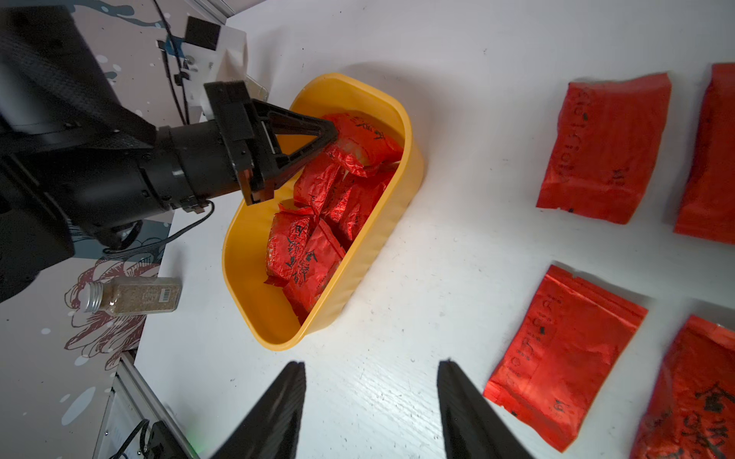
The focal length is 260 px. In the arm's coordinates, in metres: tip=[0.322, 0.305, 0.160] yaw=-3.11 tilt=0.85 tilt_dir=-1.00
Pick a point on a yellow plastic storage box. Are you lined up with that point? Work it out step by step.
Yellow plastic storage box: at (335, 93)
Spot straight below the gripper: (458, 330)
Error right in the picture ≈ -0.098 m
Error up in the picture ≈ 0.221 m
Picture right, in the arm's axes = (cos(yaw), sin(yaw)) = (cos(-3.11), sin(-3.11)) = (-1.000, -0.032)
Picture up, in the arm's axes = (-sin(yaw), cos(yaw)) = (0.032, -1.000)
Move = error right × picture right + error up × picture up = -0.098 × (-1.000, -0.032) + 0.221 × (0.032, -1.000) = (0.105, -0.218) m
Target = tip + move = (0.322, 0.305) + (0.105, -0.218) = (0.427, 0.087) m
Length of the move = √(0.105² + (-0.218)²) = 0.242 m
Lined up (within 0.02 m)? 0.242 ≥ 0.02, so no
